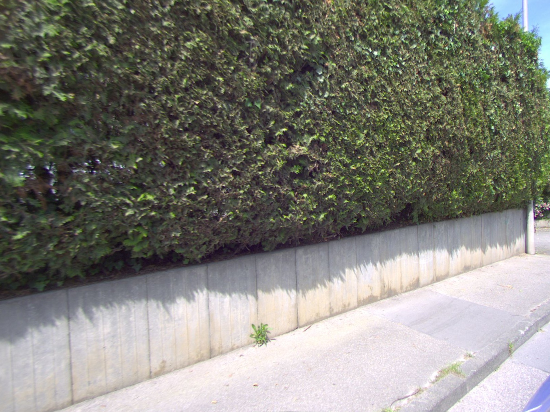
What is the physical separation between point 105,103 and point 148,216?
78 cm

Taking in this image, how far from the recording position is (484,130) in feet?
17.7

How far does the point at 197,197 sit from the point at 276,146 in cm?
83

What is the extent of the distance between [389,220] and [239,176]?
2.69 m

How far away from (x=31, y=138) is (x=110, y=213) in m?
0.60

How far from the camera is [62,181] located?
214 centimetres

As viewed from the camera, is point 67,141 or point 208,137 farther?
point 208,137

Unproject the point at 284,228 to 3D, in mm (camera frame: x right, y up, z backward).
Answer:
(95, -208, -3344)

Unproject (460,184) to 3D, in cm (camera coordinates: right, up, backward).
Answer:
(297, 33, -532)

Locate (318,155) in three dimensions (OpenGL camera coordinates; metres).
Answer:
(0.43, 0.48, -3.29)

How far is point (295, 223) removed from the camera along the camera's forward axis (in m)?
3.29

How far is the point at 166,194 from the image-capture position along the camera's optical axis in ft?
8.16

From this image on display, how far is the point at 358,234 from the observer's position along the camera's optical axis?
13.7ft

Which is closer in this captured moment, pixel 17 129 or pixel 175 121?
pixel 17 129

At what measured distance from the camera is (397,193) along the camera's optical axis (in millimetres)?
4334

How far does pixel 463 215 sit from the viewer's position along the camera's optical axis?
19.6 feet

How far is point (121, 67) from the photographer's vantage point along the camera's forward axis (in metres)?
2.12

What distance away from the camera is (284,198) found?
125 inches

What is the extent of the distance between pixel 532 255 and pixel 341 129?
720cm

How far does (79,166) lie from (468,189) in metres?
5.65

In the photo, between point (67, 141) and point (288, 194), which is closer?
point (67, 141)

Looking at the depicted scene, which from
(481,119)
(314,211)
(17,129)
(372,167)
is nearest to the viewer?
(17,129)

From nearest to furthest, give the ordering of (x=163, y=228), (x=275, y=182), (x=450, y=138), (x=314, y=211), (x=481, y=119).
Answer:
(x=163, y=228)
(x=275, y=182)
(x=314, y=211)
(x=450, y=138)
(x=481, y=119)
